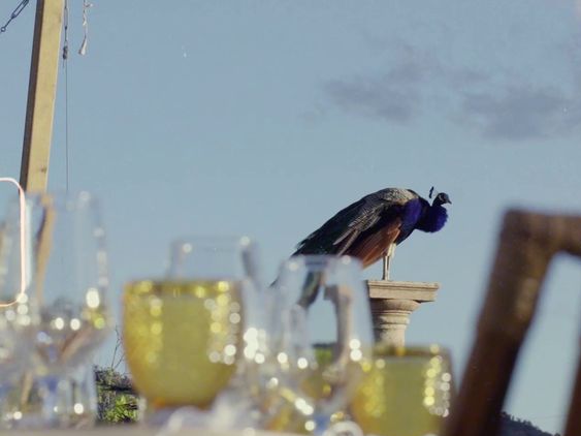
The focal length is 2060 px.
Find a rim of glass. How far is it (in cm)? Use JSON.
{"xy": [213, 241], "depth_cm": 205.7}
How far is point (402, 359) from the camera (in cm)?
214.0
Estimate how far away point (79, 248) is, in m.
2.05
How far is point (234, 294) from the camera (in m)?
2.01
